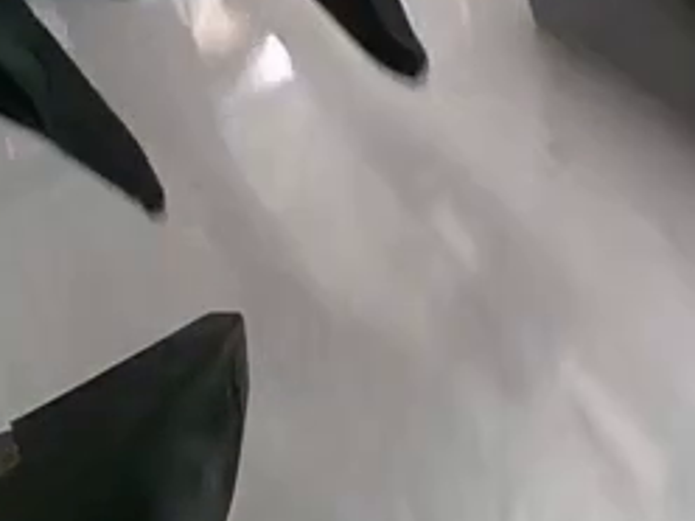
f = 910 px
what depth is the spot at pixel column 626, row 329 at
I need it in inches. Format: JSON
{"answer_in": 10.3}
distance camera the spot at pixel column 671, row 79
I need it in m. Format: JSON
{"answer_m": 0.299}
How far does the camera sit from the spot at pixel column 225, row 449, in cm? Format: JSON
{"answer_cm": 9.9}
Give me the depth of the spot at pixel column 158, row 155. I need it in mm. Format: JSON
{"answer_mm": 405}
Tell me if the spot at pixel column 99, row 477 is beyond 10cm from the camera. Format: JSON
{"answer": false}
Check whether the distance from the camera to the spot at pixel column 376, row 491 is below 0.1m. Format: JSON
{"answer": false}
